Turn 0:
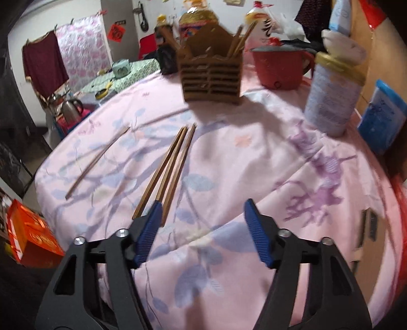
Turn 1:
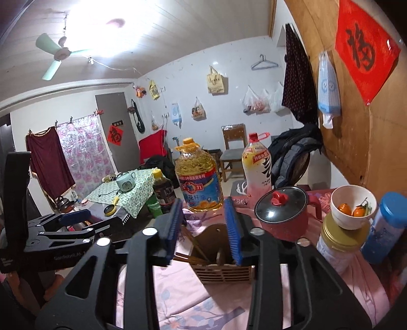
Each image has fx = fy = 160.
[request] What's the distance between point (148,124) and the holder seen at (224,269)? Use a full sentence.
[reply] A straight line from point (148,124) to the holder seen at (224,269) would be 310.8 centimetres long.
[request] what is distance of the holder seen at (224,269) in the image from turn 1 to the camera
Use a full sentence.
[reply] The depth of the holder seen at (224,269) in the image from turn 1 is 30.1 centimetres.
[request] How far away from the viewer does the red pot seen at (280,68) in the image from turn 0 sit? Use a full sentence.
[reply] The distance between the lens and the red pot seen at (280,68) in the image from turn 0 is 33.4 centimetres.
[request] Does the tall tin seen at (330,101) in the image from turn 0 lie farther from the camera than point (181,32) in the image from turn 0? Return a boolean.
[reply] false
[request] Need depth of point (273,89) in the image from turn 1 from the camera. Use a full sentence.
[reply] In camera coordinates, point (273,89) in the image from turn 1 has a depth of 201.4 centimetres.
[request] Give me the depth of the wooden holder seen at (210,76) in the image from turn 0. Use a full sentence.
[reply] The depth of the wooden holder seen at (210,76) in the image from turn 0 is 30.9 centimetres.
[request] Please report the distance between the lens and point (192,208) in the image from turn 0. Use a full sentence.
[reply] The z-distance from the camera to point (192,208) in the image from turn 0 is 19.1 centimetres.
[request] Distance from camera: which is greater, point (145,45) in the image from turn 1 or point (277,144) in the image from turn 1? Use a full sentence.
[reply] Out of point (145,45) in the image from turn 1 and point (277,144) in the image from turn 1, the one further from the camera is point (145,45) in the image from turn 1.
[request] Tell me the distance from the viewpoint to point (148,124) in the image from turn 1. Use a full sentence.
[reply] From the lens, point (148,124) in the image from turn 1 is about 298.6 centimetres away.
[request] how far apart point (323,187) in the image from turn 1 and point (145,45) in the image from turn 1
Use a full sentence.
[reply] The real-world distance between point (323,187) in the image from turn 1 and point (145,45) in the image from turn 1 is approximately 241.5 centimetres.
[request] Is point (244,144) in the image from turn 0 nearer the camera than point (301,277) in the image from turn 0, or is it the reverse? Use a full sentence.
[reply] Of point (244,144) in the image from turn 0 and point (301,277) in the image from turn 0, the one in front from the camera's view is point (301,277) in the image from turn 0.
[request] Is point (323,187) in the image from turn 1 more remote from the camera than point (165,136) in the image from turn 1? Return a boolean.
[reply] false
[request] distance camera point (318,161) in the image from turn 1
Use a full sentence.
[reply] From the lens, point (318,161) in the image from turn 1 is about 105.5 centimetres away.
